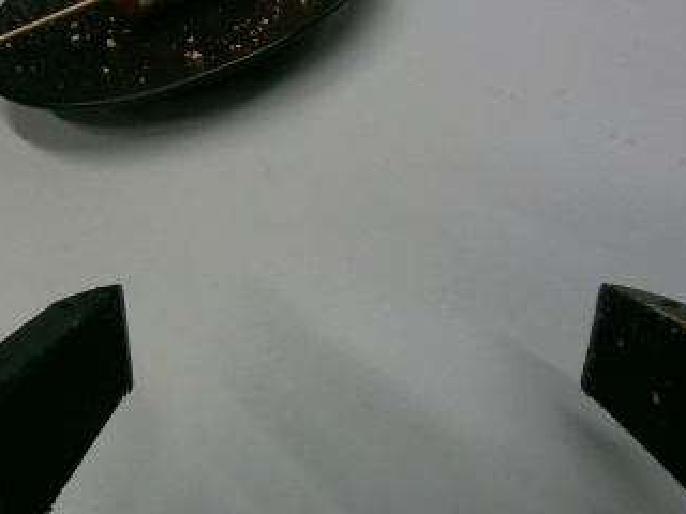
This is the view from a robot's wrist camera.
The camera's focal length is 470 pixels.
**What's the distance to the plate at (125, 65) from the camera position in cm?**
20.4 cm

**What's the distance to the spot at (569, 470) from the camera position in cm?**
9.9 cm

**Which object, the spot at (654, 176) or the spot at (416, 427), has more distance to the camera?**
the spot at (654, 176)

**Out of the spot at (153, 429) and the spot at (266, 253), which one is the farther away?**
the spot at (266, 253)

**Would the spot at (275, 193) be more than 7 cm from the camera in this shot?**
yes

**How far away from the viewer does the spot at (459, 275) sit in cm?**
13.0 cm

**I'd like to know the distance between the spot at (569, 470) and the plate at (125, 65). [cm]**
22.2 cm

